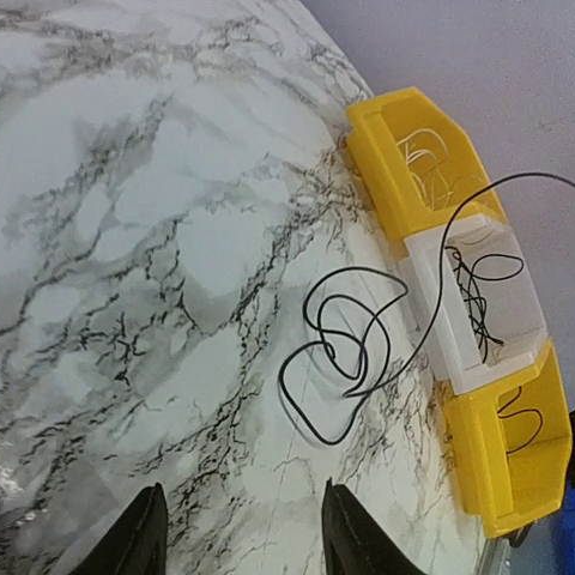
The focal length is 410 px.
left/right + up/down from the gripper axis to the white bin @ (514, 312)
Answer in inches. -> 11.0 inches to the right; 3.0 inches down.
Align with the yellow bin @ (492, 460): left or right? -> Right.
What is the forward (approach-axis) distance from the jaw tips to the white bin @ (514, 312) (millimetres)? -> 252 millimetres.
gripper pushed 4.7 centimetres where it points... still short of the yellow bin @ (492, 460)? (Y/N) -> Y.
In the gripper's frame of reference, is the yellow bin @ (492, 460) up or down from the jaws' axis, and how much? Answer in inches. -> 4.7 inches down.
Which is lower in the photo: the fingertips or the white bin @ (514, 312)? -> The fingertips.
